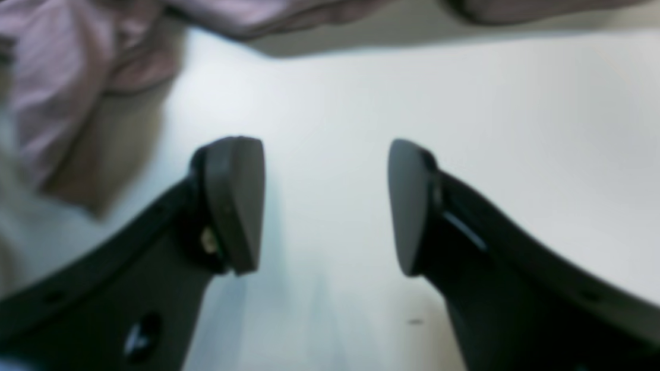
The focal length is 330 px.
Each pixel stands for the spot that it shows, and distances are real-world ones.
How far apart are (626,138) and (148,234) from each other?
251 mm

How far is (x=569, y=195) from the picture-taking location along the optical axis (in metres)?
0.193

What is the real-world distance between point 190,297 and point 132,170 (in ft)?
0.620

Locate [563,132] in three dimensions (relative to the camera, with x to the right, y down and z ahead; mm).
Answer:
(142, -32, 199)

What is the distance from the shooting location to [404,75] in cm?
21.8

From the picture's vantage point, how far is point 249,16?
22.8cm

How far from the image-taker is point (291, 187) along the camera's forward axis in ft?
0.709

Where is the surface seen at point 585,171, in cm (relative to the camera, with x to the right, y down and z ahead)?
(15.1, -0.8, 19.4)

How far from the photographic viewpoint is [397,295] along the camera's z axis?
19.7cm

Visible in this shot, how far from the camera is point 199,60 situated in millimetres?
239

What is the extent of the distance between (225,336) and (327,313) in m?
0.067

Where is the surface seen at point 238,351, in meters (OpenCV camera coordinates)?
(-0.058, 0.105, 0.204)

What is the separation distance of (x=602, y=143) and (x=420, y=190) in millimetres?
177

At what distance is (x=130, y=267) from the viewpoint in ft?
0.206

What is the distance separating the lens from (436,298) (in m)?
0.194

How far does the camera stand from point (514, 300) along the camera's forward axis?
0.062 m

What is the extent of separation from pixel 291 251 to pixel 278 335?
52 millimetres

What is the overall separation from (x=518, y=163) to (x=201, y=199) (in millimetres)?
189
